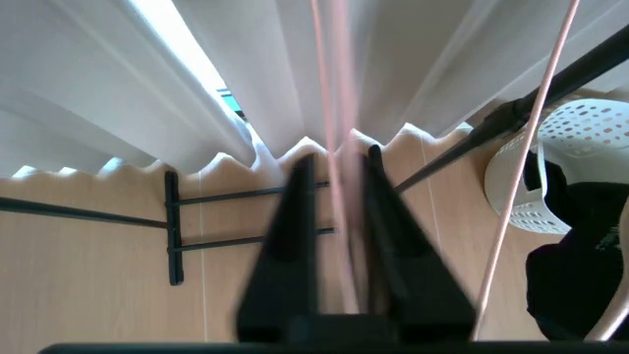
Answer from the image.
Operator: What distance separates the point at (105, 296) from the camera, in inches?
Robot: Roughly 43.7 in
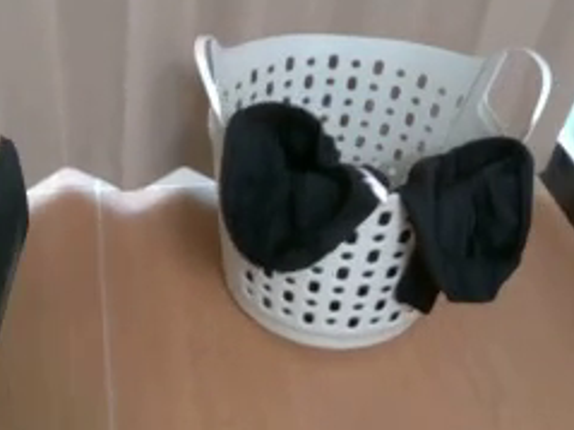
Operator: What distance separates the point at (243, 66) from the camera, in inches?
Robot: Roughly 43.7 in
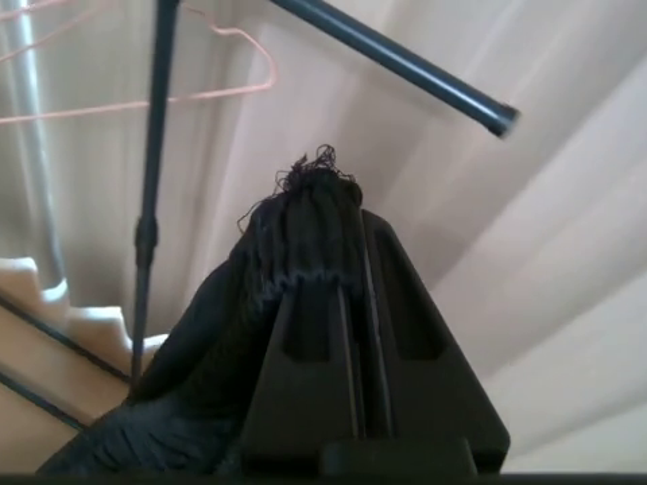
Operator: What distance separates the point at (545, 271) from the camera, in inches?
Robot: Roughly 24.8 in
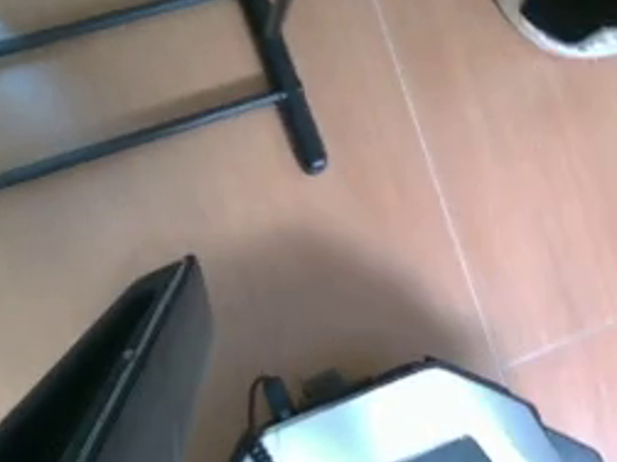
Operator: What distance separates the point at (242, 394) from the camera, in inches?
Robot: Roughly 47.0 in
